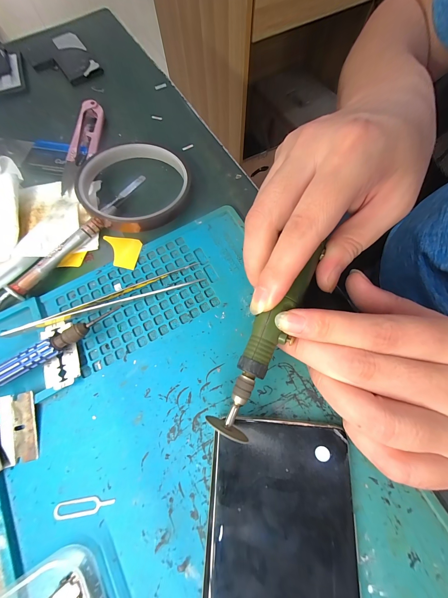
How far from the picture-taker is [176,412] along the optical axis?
0.135 metres

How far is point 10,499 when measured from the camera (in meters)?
0.123

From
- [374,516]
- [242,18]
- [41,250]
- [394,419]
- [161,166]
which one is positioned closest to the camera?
[394,419]

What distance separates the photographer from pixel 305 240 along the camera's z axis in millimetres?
105

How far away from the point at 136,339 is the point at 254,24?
663 millimetres

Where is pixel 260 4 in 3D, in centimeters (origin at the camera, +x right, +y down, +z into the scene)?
(7.2, -57.3, 42.5)

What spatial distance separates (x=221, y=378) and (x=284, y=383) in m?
0.040

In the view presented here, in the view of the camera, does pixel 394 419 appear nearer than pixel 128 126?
Yes

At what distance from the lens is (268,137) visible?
42.58 inches

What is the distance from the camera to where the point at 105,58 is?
0.779 feet

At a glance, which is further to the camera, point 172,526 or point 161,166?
point 161,166

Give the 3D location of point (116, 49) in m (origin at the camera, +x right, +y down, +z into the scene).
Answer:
(-0.120, -0.280, 0.246)

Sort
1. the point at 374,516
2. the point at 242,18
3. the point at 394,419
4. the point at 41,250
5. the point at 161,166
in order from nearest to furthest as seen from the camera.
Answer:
the point at 394,419
the point at 374,516
the point at 41,250
the point at 161,166
the point at 242,18

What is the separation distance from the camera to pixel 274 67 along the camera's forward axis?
103.5 centimetres

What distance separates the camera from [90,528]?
0.118 metres

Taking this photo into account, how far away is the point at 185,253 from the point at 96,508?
0.531 ft

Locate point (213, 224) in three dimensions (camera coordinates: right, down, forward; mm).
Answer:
(-8, -59, 173)

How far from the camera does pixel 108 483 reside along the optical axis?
0.125m

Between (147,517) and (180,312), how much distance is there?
0.116 meters

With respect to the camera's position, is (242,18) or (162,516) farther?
(242,18)

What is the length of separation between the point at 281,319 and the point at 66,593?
0.169 metres

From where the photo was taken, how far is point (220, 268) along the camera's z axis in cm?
16.2
